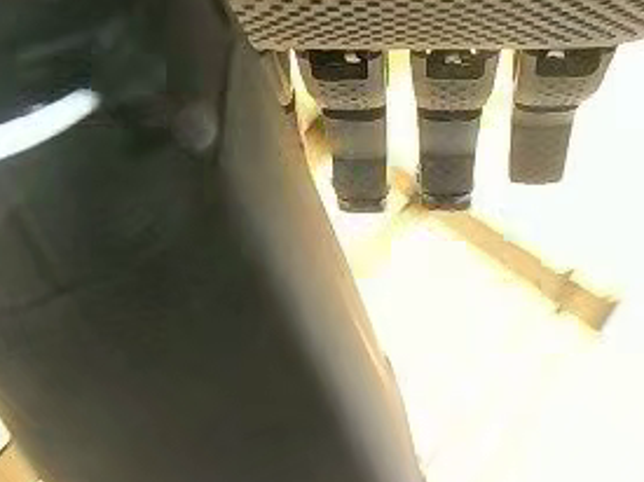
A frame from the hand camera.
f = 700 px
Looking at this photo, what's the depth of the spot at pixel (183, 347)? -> About 5.4 cm.
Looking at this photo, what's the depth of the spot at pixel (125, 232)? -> About 5.0 cm.
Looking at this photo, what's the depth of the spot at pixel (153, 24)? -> About 5.0 cm.
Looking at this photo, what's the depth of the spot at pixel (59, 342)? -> About 5.3 cm.
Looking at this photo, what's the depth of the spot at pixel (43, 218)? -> About 4.9 cm.
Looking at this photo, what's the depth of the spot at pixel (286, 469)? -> About 6.1 cm.
